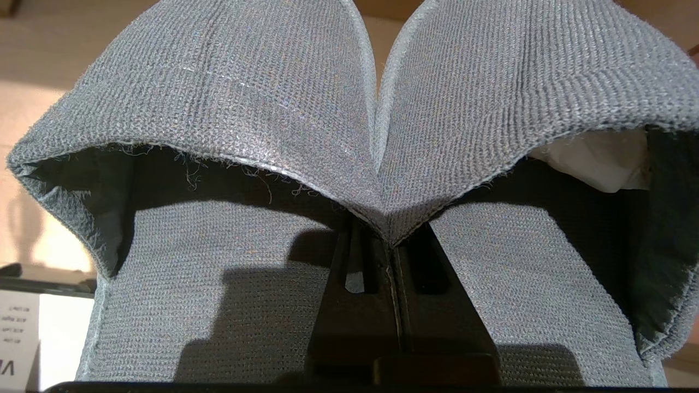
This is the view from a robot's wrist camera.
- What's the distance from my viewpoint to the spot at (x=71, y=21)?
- 66 cm.
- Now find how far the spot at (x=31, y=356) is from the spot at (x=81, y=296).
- 7 cm.
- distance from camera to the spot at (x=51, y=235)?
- 58 cm.
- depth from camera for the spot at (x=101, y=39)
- 66 cm.
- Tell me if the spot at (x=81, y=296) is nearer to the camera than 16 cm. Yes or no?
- No.
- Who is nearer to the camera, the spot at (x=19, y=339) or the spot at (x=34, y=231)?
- The spot at (x=19, y=339).
